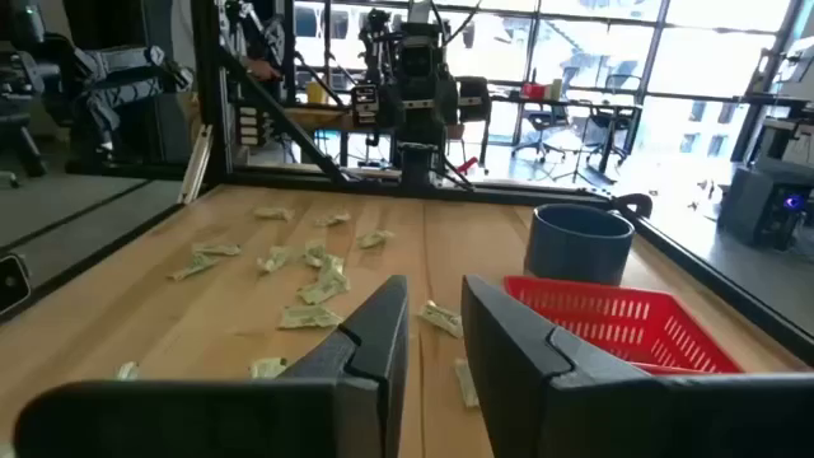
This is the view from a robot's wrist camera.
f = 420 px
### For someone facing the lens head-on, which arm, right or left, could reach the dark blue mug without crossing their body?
left

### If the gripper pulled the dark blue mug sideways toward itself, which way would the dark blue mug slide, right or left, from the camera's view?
left

